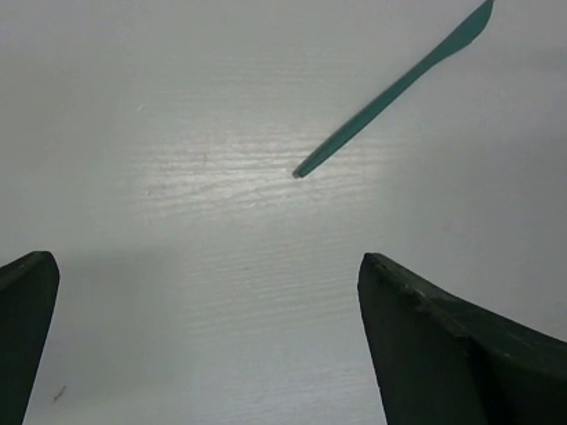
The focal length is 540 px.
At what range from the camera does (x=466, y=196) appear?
37.0 cm

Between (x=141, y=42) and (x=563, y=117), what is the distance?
0.296 meters

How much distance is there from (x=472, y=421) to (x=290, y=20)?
28.0 centimetres

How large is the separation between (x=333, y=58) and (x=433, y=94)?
0.074 meters

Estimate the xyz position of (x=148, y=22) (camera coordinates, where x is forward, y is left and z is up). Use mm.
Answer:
(294, 76, 106)

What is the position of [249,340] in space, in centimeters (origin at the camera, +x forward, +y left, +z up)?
(31.7, 2.1, -7.5)

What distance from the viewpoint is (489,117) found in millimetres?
375

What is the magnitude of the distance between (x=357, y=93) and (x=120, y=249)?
0.565 feet

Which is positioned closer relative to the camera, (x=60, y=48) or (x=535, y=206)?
(x=60, y=48)

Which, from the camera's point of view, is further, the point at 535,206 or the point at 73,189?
the point at 535,206

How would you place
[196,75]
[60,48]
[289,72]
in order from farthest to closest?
[289,72] > [196,75] > [60,48]

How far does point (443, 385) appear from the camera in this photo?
0.319 ft

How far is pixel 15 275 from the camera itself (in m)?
0.118

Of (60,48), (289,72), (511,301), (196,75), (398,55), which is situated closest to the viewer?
(60,48)

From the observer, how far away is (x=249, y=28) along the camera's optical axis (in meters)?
0.315

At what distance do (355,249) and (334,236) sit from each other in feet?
0.053

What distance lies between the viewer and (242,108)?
12.35 inches

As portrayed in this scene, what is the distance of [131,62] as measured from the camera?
0.954 ft

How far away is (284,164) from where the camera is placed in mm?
323

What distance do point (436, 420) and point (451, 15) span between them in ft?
1.059

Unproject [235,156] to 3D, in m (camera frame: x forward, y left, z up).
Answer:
(0.312, 0.028, 0.033)

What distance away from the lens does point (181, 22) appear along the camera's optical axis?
11.82 inches

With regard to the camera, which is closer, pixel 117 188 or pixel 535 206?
pixel 117 188
